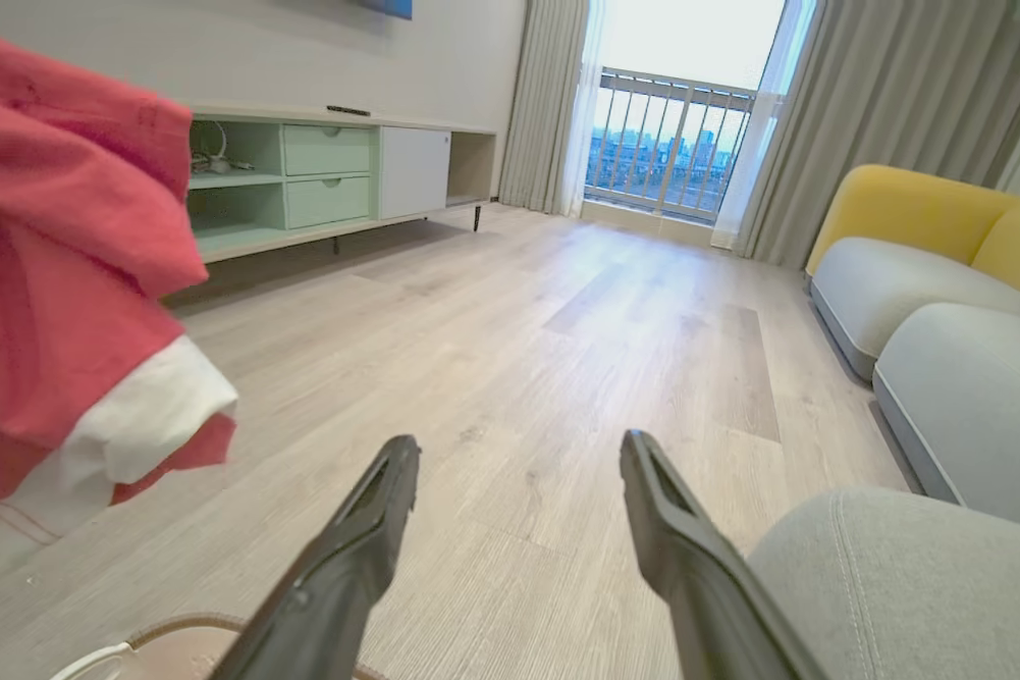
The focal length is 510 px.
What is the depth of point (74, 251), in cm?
18.1
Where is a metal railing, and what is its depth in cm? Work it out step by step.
Location: (658, 164)
Endpoints: (593, 135), (736, 157)
Span in pixels = √((736 - 593)² + (157 - 135)²) = 145 px
Real span ≈ 101.8 cm
Depth = focal length × real span / span in pixels = 510 × 101.8 / 145 = 358.1 cm
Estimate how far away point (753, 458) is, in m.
1.130
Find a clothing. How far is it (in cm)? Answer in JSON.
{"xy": [47, 396], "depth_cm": 16.9}
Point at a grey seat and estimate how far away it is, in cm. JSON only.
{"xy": [979, 628], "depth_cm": 29.6}
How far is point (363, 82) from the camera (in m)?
2.105
